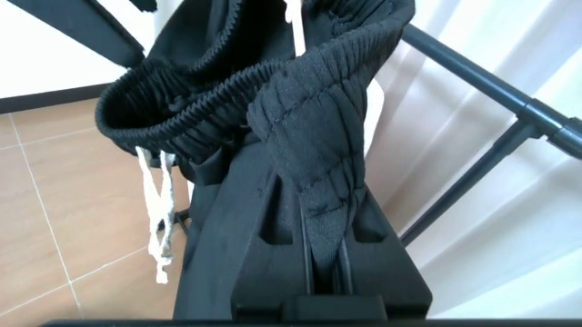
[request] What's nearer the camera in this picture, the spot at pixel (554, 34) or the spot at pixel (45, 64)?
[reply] spot at pixel (554, 34)
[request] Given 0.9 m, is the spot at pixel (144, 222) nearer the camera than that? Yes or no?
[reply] No.
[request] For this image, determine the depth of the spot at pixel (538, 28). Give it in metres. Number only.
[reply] 0.49
